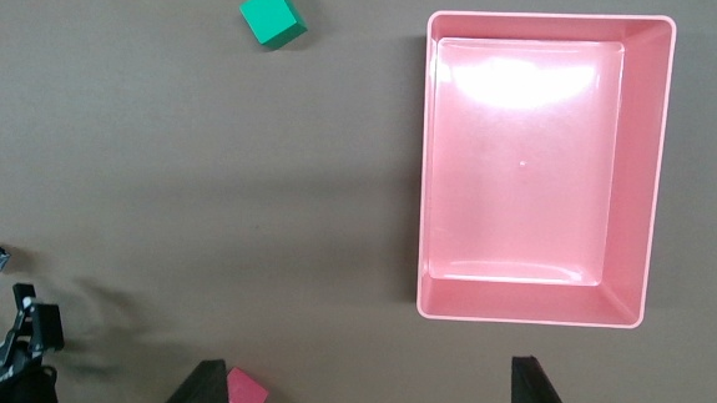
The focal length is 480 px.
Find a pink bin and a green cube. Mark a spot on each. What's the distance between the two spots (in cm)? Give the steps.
Pink bin: pixel (546, 105), depth ~ 58.0 cm
Green cube: pixel (272, 18), depth ~ 53.3 cm
Offset in the image plane ~ 33.0 cm
Depth offset = 58.0 - 53.3 = 4.7 cm
Distance = sqrt(offset in the image plane**2 + depth offset**2) = sqrt(33.0**2 + 4.7**2) = 33.3 cm
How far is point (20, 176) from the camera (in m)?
0.636
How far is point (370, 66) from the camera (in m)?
0.584
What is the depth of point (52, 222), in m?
0.644
